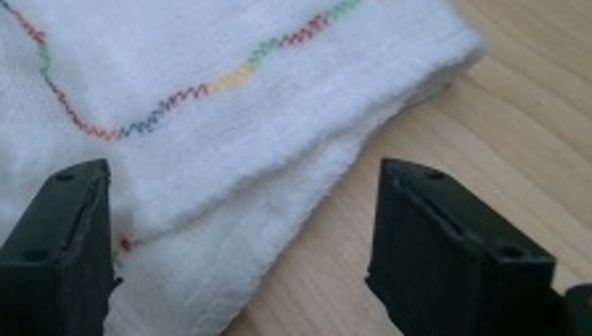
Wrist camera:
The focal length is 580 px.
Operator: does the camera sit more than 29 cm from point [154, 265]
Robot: no
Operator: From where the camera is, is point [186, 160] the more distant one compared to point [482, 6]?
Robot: no
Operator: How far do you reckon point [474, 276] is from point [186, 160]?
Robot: ~7.5 cm
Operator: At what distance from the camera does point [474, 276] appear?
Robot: ~7.6 cm
